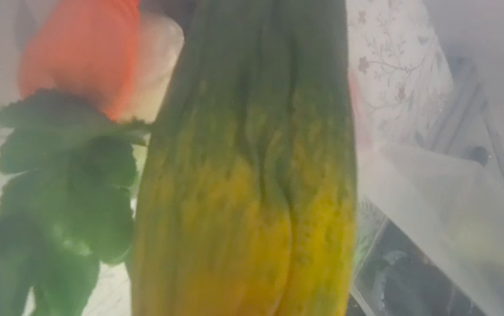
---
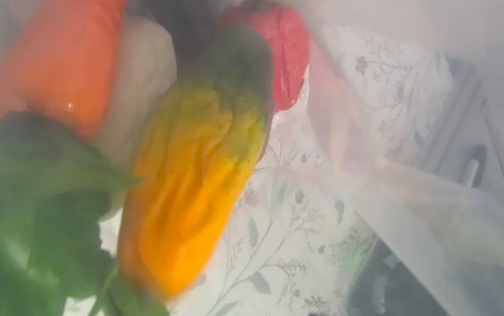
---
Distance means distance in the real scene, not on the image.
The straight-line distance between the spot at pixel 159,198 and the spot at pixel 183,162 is 1.6 cm.
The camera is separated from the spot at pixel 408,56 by 46.7 cm.
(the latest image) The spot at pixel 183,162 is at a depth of 16.0 cm.
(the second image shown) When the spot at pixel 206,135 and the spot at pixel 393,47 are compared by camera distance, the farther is the spot at pixel 393,47.
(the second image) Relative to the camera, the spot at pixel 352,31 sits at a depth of 39.9 cm.
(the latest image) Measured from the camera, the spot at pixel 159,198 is 15.4 cm away.
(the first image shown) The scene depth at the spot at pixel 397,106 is 46.7 cm.
